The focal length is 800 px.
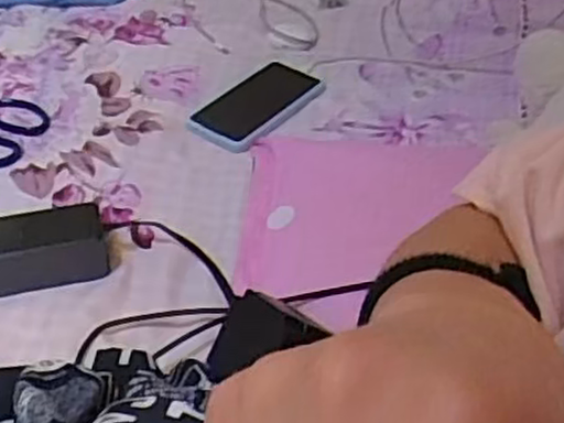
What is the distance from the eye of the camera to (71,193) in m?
0.766

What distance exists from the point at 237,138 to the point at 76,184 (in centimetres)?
17.9

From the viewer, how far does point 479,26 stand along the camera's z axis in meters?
1.036

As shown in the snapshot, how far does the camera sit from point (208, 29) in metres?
1.013

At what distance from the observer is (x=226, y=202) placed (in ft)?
2.518

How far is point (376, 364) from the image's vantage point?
155 mm

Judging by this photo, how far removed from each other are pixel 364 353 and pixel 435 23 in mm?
939

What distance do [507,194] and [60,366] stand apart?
1.127 ft

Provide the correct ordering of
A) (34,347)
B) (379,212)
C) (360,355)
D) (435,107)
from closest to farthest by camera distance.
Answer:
(360,355) → (34,347) → (379,212) → (435,107)

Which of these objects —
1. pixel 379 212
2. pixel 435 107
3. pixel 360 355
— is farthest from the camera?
pixel 435 107

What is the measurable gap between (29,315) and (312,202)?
10.53 inches

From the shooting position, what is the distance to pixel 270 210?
73.2 cm

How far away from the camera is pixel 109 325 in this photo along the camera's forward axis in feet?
2.107

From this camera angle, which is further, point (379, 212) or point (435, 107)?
point (435, 107)

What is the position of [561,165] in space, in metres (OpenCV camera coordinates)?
(0.132, -0.022, 0.383)

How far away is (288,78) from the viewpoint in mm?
940

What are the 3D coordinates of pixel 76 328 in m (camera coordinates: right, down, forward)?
(-0.165, 0.094, 0.636)

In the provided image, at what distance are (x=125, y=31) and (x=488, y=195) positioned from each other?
0.711 meters

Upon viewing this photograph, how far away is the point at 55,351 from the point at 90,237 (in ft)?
0.363

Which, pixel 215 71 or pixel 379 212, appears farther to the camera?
pixel 215 71

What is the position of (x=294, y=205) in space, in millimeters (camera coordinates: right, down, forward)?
(12, -6, 732)

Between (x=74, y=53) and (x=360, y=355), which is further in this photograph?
(x=74, y=53)

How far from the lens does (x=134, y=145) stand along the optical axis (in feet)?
2.722
